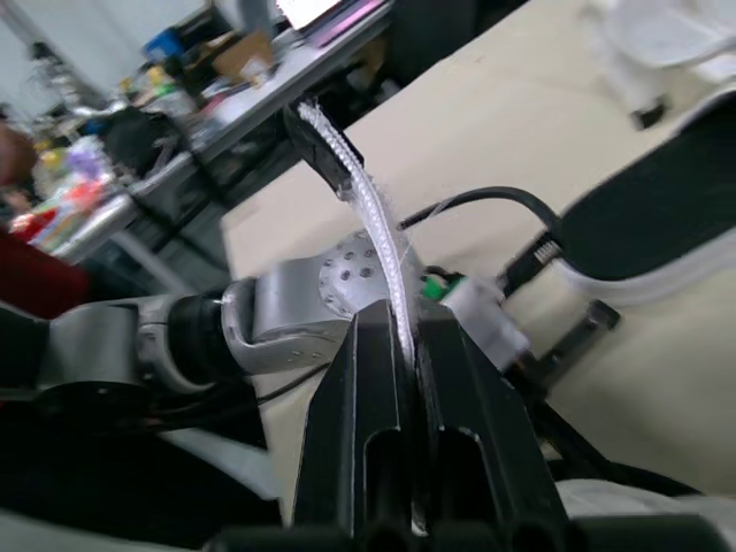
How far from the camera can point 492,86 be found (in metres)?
0.509

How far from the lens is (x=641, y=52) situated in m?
0.299

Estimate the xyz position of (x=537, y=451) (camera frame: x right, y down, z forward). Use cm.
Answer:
(2.3, 2.4, 6.2)

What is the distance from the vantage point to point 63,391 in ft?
0.862

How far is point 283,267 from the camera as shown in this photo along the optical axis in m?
0.262

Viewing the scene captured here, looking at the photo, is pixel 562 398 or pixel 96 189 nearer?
pixel 562 398

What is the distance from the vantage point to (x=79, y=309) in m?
0.288

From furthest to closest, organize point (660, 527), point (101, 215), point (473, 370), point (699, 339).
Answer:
point (101, 215) > point (699, 339) > point (473, 370) > point (660, 527)

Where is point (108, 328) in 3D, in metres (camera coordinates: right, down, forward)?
(-0.165, 0.033, 0.280)

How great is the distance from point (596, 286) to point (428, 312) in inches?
8.00

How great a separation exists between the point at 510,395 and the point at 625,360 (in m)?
0.198

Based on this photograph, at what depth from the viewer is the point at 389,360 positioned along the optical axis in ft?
0.231

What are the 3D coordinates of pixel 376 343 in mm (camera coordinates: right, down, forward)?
(1, 11, 74)

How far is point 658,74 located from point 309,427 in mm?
381

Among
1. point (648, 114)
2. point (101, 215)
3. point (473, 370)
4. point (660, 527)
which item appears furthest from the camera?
point (101, 215)

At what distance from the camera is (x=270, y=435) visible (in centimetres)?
31.5

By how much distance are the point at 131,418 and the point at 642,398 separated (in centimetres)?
30.0

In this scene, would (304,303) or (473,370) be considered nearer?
(473,370)

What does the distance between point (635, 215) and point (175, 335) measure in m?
0.284

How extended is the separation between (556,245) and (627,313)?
0.361ft

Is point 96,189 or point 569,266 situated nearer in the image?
point 569,266

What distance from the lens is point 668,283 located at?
23.8 centimetres

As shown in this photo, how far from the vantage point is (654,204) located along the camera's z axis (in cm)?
25.8
